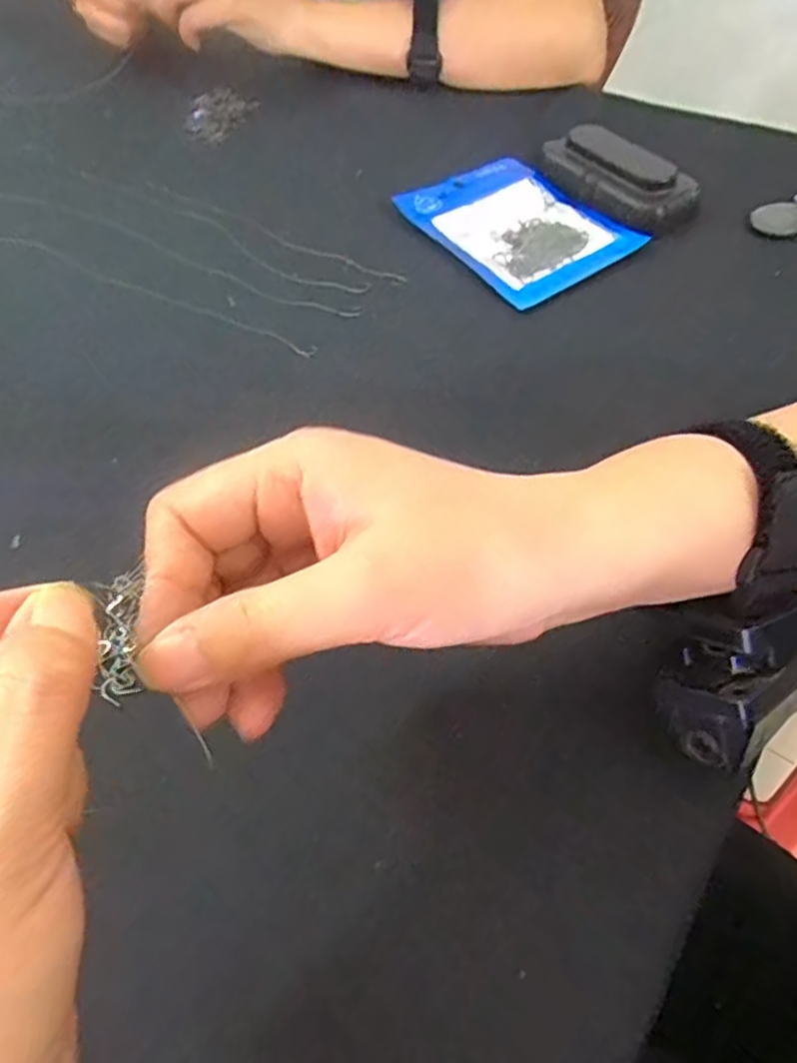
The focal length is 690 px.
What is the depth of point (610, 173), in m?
0.43
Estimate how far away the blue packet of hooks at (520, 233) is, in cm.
43.6
